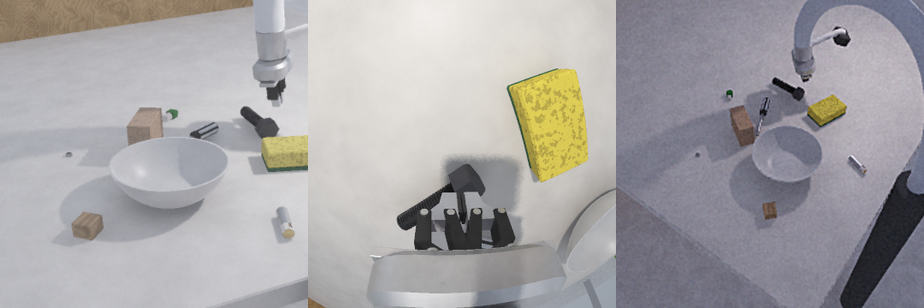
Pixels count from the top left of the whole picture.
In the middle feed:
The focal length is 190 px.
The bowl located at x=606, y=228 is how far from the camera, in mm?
235 mm

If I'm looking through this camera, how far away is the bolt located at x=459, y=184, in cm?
15.3 cm

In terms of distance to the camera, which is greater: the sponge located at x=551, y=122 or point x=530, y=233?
point x=530, y=233

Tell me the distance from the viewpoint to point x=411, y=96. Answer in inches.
5.8 in

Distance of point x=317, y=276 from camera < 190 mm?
no

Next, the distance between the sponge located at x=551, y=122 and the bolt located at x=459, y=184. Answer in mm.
90 mm

